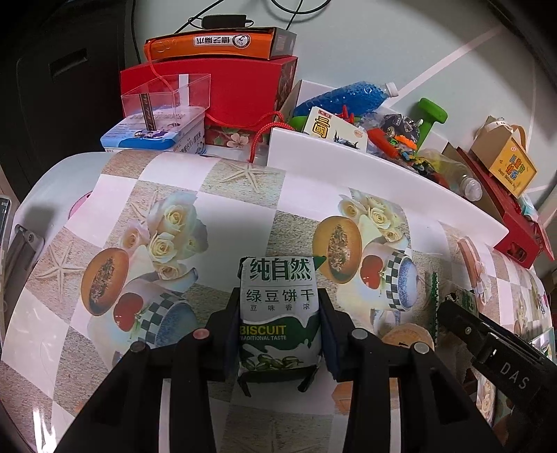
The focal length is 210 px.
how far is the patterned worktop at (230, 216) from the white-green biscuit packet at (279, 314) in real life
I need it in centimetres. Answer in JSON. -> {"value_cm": 8.0}
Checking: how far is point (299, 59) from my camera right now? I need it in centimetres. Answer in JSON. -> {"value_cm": 33.6}
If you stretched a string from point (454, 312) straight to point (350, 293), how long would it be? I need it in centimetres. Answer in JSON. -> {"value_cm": 8.5}
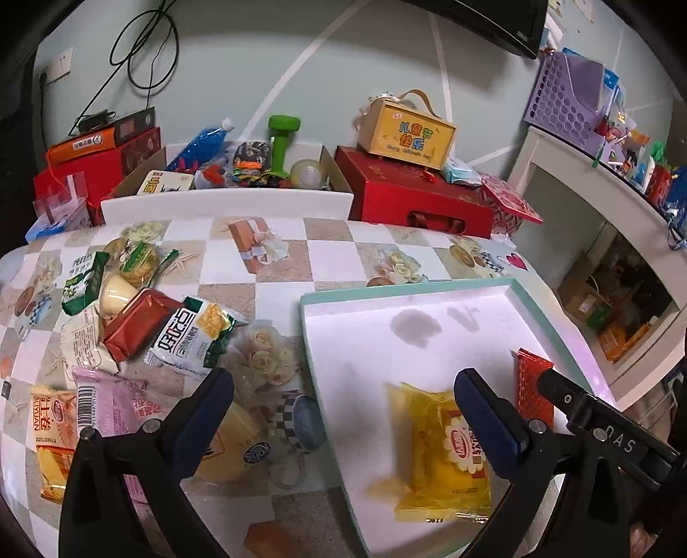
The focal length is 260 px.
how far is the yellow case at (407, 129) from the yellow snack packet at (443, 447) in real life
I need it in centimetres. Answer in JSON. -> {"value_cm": 58.4}
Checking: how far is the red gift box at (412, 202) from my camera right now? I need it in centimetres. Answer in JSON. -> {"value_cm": 45.1}
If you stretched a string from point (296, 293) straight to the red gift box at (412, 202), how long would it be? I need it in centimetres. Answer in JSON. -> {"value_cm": 30.7}
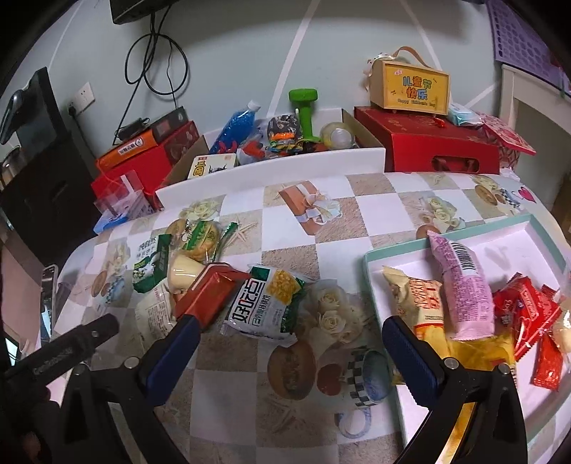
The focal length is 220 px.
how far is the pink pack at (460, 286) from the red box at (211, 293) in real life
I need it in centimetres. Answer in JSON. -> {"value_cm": 20.5}
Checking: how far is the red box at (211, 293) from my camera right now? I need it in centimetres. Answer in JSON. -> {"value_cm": 17.6}
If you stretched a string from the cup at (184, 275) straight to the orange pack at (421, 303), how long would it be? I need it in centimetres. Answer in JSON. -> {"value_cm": 21.3}
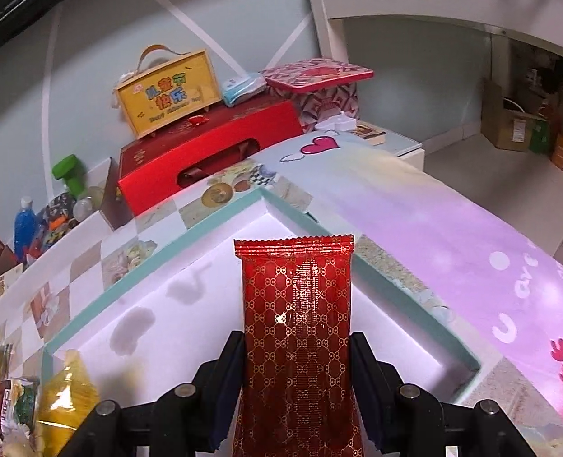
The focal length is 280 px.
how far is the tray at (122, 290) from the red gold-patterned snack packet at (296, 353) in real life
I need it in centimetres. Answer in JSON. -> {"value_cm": 19.7}
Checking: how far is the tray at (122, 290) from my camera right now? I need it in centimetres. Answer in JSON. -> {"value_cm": 22.3}
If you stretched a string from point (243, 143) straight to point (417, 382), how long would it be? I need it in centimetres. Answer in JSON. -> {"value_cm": 42.7}
